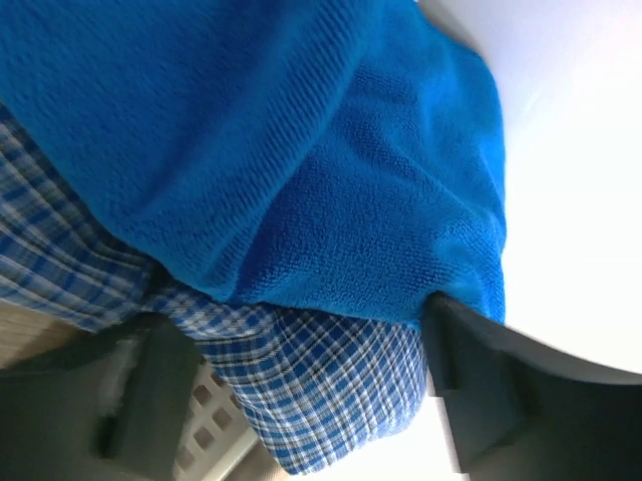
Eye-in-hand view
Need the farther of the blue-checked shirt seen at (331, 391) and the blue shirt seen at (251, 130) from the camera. The blue-checked shirt
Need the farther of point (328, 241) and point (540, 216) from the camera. Point (540, 216)
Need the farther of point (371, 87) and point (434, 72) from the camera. Point (434, 72)
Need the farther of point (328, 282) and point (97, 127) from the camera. Point (328, 282)
